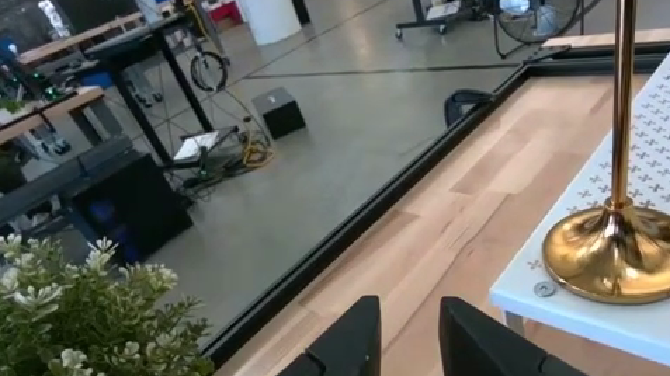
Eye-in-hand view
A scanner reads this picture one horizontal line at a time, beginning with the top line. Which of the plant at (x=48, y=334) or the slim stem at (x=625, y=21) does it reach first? the slim stem
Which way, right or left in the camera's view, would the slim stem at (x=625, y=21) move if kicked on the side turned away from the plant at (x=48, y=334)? left
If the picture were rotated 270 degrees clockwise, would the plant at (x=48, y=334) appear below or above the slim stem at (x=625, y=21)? below
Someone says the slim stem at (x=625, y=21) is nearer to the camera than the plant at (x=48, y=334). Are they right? yes
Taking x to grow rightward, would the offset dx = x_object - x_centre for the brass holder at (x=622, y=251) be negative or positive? positive
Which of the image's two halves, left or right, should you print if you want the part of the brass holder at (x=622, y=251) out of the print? left
